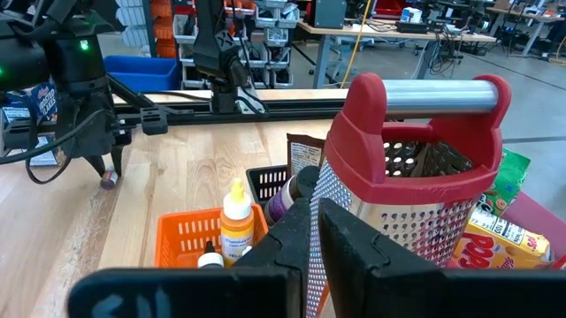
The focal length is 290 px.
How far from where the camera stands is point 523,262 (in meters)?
0.290

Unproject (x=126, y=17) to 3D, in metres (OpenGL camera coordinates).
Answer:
(-1.203, 1.108, -2.171)

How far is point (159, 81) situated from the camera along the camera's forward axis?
1.842 meters

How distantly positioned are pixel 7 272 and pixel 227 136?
363 millimetres

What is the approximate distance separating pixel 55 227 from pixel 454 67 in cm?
454.4

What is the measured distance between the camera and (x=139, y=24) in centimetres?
219.6

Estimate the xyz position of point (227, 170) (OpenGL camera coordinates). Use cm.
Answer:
(-9.4, -1.5, -47.8)

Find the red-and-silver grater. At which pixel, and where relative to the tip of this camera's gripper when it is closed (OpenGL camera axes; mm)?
(416,168), offset (114, 12, -160)

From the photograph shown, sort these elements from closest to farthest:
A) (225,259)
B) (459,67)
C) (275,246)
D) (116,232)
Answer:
(275,246)
(225,259)
(116,232)
(459,67)

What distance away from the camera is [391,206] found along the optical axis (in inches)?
7.19

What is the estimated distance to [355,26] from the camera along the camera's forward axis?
2.240 m

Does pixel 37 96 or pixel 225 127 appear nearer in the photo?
pixel 37 96

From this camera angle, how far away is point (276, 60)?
7.068 ft

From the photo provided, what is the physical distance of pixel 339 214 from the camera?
89 millimetres

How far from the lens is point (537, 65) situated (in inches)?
195.32

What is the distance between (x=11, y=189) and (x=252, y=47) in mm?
1919

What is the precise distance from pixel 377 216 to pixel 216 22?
0.450 m

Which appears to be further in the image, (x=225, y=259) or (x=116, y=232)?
(x=116, y=232)
